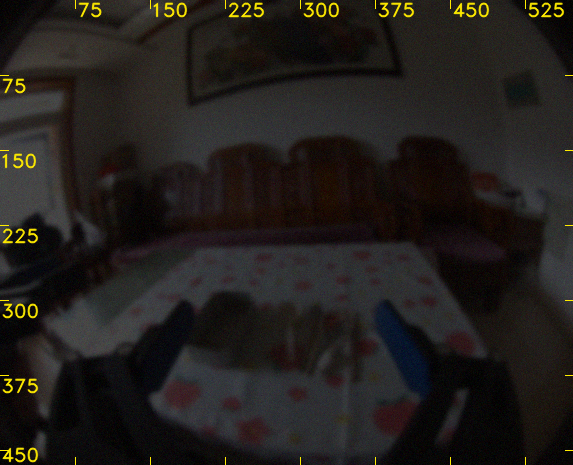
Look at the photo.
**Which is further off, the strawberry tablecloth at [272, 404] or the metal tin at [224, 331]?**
The metal tin.

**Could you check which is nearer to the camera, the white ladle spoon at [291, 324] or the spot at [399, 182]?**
The white ladle spoon at [291, 324].

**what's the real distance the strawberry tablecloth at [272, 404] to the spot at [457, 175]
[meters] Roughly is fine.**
1.77 meters.

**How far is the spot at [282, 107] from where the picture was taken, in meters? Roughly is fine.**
1.45 meters.

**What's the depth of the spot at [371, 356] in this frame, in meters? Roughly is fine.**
0.37 meters.

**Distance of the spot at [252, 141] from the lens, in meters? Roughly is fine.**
1.59 meters.

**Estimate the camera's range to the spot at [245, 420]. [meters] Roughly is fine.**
0.27 meters.

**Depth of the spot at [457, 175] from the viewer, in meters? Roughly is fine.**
1.22 meters.

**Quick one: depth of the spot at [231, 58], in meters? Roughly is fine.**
1.34 meters.

